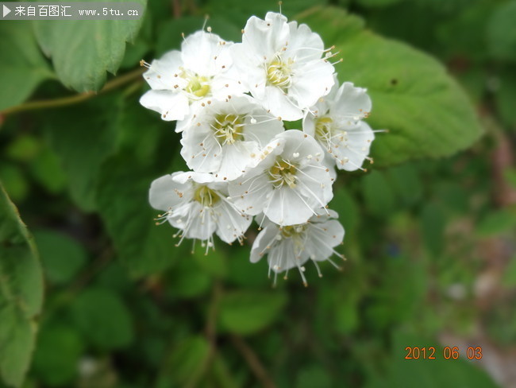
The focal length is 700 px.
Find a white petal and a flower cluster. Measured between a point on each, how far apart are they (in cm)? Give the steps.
White petal: pixel (166, 104), depth ~ 10.0 cm
Flower cluster: pixel (257, 138), depth ~ 10.0 cm
Gap across the image ~ 1.4 cm
Depth gap = 10.0 - 10.0 = 0.0 cm
Total distance = sqrt(gap across the image**2 + depth gap**2) = sqrt(1.4**2 + 0.0**2) = 1.4 cm
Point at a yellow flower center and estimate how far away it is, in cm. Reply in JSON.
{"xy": [228, 128], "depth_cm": 10.0}
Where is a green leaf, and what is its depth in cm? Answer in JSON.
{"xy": [399, 91], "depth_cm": 11.4}
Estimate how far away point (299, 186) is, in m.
0.10
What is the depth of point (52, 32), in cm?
10.5
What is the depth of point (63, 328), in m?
0.16
